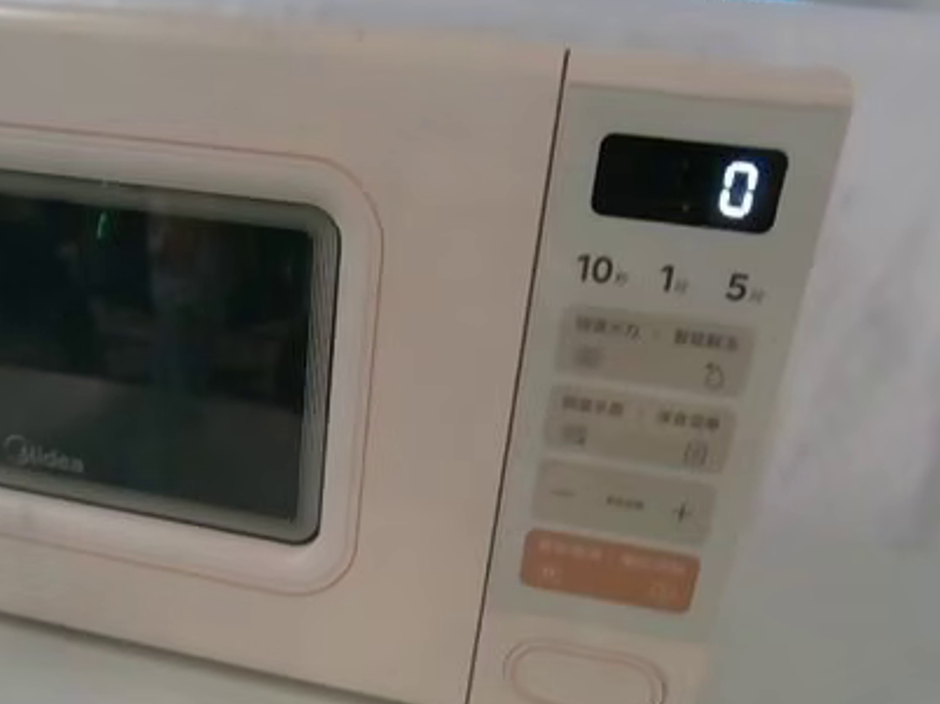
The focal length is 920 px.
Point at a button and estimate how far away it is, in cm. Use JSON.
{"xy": [588, 679], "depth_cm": 33.0}
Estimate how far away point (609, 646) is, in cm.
32.4
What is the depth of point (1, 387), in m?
0.353
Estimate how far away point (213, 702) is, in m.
0.367
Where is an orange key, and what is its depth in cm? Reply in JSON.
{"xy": [611, 574], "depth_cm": 31.4}
